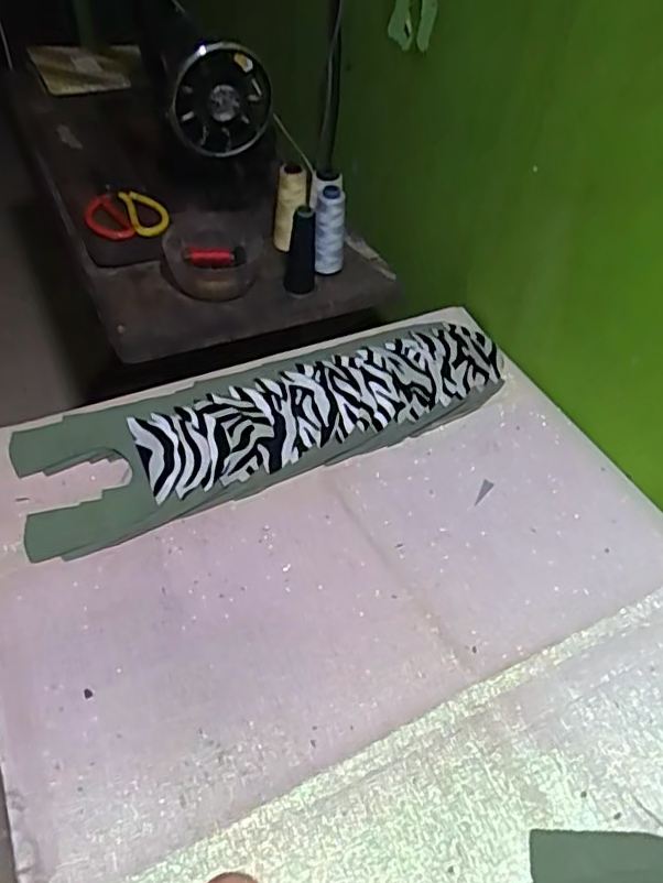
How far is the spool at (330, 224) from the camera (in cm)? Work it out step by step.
Edges: (330, 184), (330, 276)
True size ≈ 12.1 cm
Size in the image = 276 - 184 = 92 px
Focal length ≈ 670 px
Depth = focal length · true size / size in the image = 670 · 12.1 / 92 = 88.1 cm
